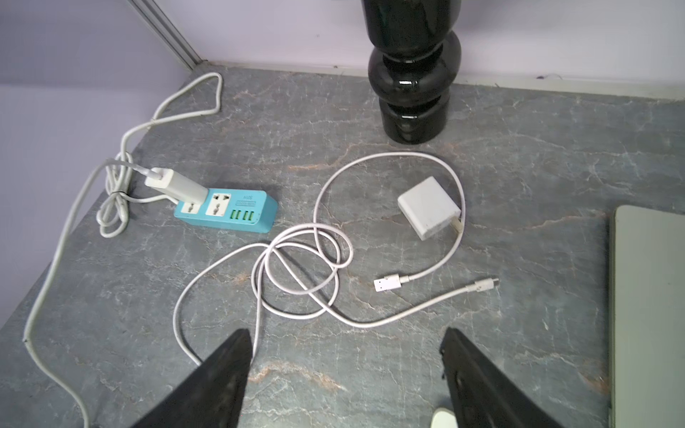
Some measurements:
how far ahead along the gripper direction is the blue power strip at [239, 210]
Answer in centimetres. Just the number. 23.3
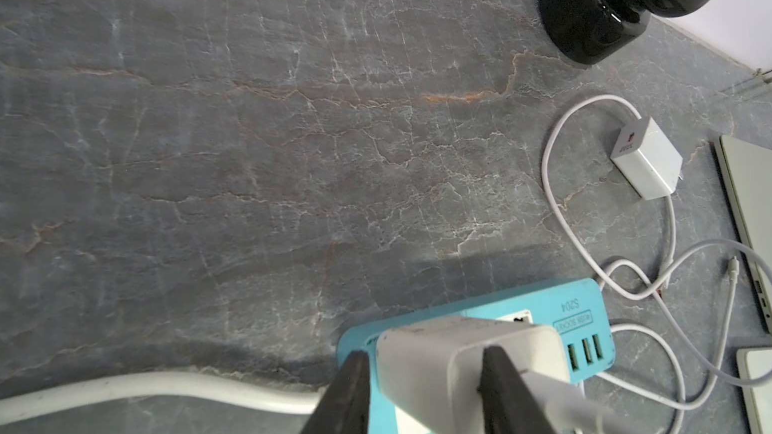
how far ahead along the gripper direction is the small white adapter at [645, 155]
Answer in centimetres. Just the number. 20.1
